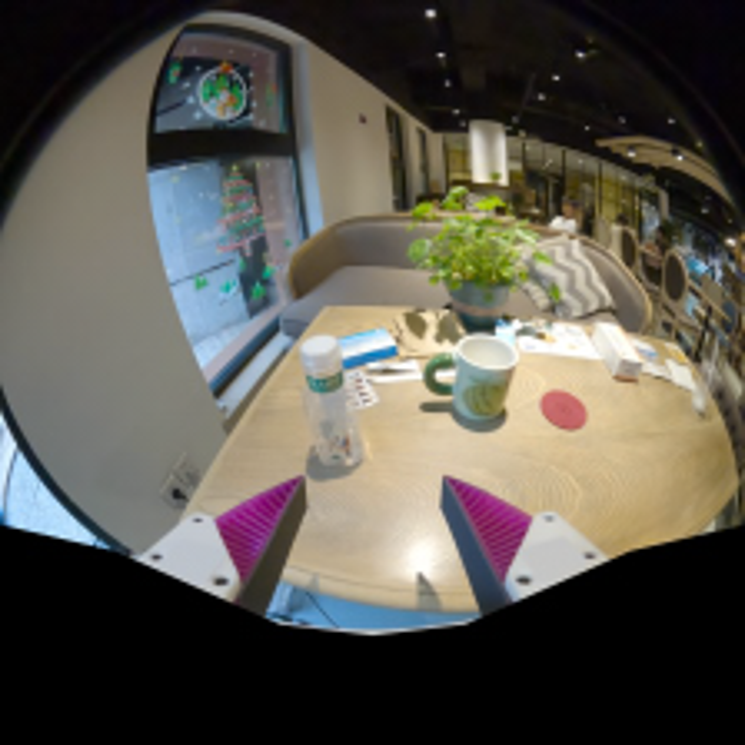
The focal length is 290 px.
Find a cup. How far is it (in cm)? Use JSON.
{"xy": [473, 390], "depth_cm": 36.6}
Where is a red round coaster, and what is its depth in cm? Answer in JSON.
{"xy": [563, 410], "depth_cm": 38.9}
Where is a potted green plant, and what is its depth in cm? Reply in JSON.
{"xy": [480, 257], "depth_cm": 48.9}
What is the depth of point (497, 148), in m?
3.506
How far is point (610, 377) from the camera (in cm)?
43.7
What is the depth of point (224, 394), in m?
1.140
